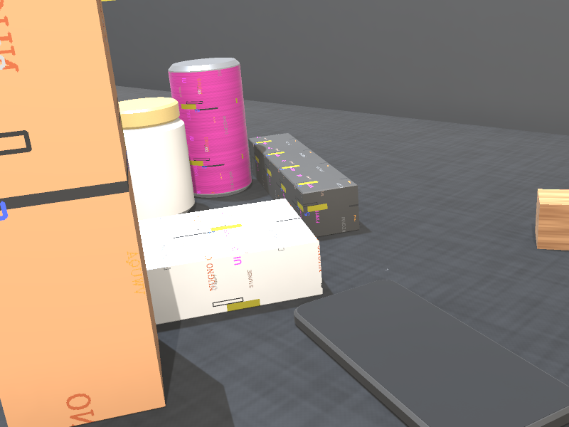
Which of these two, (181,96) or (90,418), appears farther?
(181,96)

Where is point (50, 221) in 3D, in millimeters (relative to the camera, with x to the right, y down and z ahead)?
(-95, 3, 257)

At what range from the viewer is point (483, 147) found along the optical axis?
0.684 metres

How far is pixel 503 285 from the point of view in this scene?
38.4 centimetres

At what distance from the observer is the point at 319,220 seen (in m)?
0.476

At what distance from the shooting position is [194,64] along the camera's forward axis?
0.564 m

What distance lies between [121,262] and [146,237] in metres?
0.139

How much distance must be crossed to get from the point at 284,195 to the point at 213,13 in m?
0.672

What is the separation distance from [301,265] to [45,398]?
0.162 m

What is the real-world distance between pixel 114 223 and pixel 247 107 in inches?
31.09

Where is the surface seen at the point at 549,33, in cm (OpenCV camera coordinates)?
(28.8, -19.6, 68.6)

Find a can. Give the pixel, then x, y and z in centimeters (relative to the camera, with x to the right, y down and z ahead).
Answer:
[213, 124], at (-6.4, -8.0, 56.6)

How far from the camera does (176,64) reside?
576mm

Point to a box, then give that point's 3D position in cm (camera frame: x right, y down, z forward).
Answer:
(305, 183), at (1.6, -2.3, 48.6)

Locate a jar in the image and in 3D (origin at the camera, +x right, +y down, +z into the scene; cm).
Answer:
[157,156], at (-10.4, -4.6, 51.6)

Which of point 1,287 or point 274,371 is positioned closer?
point 1,287

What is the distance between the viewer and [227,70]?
1.834 feet

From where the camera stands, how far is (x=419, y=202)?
0.536 meters

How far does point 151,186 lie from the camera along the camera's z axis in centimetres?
52.1

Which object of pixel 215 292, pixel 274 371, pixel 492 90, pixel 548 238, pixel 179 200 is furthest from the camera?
pixel 492 90
